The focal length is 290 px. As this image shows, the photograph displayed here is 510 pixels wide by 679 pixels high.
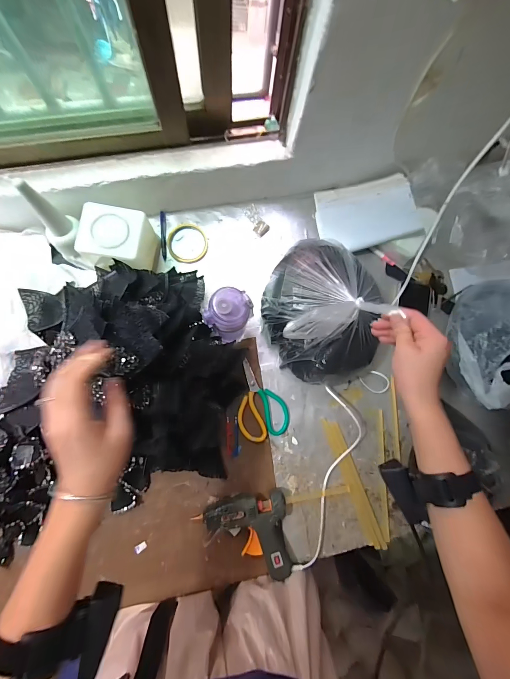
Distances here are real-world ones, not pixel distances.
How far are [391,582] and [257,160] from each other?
4.526 ft

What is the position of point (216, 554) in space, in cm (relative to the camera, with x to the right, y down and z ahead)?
(-7.7, 42.6, 57.5)

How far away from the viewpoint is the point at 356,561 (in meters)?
1.09

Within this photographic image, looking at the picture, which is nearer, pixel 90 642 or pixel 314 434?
pixel 90 642

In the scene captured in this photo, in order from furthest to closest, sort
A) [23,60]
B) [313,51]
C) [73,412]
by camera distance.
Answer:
[23,60] > [313,51] > [73,412]

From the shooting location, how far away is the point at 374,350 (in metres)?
0.57

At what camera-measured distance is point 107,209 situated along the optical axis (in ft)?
1.79

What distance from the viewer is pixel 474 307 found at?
1.924ft

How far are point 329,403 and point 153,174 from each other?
58.9 cm

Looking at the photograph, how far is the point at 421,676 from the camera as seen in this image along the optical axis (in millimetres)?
1059

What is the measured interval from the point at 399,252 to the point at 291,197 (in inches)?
11.12

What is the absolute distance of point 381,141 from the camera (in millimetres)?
581

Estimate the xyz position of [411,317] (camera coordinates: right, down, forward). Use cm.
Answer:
(20.6, -2.9, 38.2)

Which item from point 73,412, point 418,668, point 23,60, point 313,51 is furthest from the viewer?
point 418,668

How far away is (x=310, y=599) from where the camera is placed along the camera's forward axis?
51.3cm

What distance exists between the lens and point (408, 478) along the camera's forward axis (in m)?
0.36

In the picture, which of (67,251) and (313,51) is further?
(67,251)

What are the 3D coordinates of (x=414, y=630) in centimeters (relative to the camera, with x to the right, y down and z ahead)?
(61.5, 112.0, 111.7)

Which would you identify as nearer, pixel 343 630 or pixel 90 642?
pixel 90 642

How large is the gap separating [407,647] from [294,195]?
166.2cm

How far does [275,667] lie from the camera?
1.249 ft

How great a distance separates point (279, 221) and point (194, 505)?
2.136ft

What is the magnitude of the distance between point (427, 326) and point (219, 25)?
50.8 centimetres
